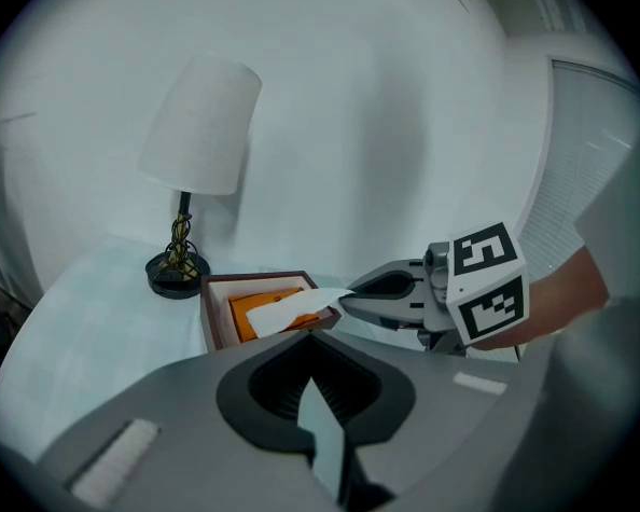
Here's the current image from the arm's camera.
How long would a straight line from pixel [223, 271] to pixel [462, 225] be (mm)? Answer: 1070 mm
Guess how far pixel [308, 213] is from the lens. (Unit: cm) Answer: 41.7 cm
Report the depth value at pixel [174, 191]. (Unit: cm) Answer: 26.5 cm
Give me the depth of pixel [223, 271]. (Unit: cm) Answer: 36.4 cm
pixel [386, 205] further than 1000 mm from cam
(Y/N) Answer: N
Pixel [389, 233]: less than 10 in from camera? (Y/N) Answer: N
